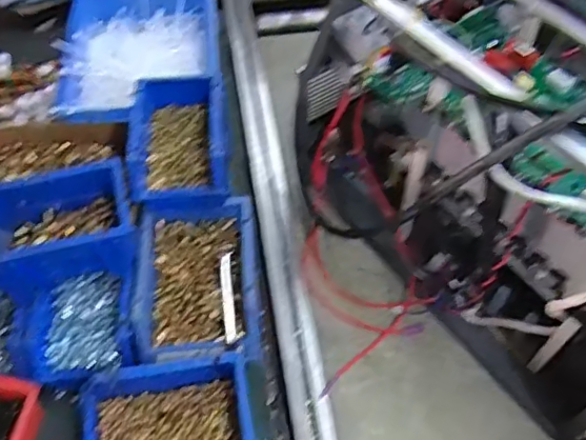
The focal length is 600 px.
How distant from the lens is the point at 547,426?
0.633 m

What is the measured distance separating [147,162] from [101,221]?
9.7 cm

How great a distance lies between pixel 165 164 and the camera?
2.289ft

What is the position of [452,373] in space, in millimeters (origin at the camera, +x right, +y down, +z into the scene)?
(177, 169, 664)

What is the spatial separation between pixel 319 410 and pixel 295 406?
2.7 centimetres

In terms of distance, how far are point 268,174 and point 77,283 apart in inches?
12.04

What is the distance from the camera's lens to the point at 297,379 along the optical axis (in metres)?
0.666

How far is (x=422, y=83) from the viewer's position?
0.585 m

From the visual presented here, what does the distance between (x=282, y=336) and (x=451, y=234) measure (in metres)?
0.233

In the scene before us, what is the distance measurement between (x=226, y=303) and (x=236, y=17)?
0.586 m

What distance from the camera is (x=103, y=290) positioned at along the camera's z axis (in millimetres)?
649

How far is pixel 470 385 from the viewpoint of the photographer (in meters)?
0.659

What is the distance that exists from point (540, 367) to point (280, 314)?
11.53 inches

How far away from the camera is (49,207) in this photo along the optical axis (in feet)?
2.096

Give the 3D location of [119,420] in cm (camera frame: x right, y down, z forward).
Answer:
(-16.9, 19.5, 58.5)

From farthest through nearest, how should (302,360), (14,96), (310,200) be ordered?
(14,96) > (310,200) > (302,360)

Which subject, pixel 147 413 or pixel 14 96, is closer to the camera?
pixel 147 413

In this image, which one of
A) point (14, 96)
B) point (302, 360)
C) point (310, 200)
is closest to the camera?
point (302, 360)

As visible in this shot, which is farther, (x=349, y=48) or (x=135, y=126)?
(x=135, y=126)

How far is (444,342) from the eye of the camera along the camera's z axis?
0.681 m

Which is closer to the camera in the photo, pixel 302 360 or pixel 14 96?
pixel 302 360

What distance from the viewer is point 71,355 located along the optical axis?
0.614m

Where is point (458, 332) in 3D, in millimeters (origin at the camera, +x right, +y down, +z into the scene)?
(188, 128, 685)
